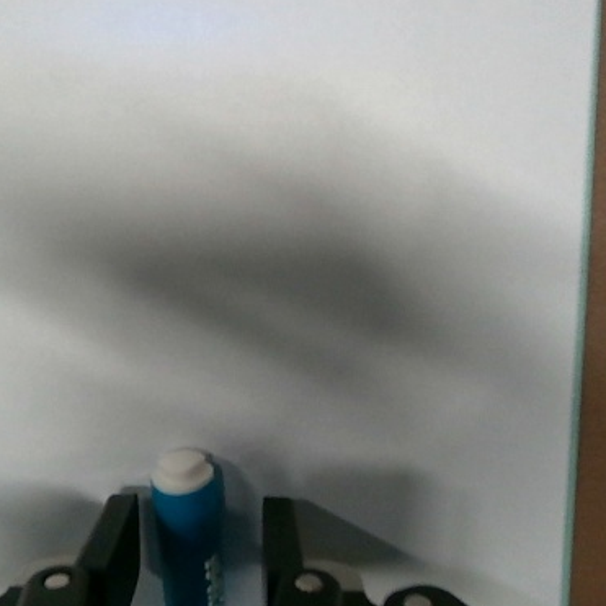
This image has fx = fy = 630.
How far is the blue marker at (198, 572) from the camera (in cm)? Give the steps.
Real size ≈ 1.5 cm
Edges: (159, 574), (221, 571)
Size in the image = √((221 - 159)² + (574 - 571)²) = 62 px
Distance from the camera = focal length × real size / size in the image = 630 × 1.5 / 62 = 15.2 cm
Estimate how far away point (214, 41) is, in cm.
14.0
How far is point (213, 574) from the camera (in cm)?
15.4
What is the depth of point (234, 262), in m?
0.15
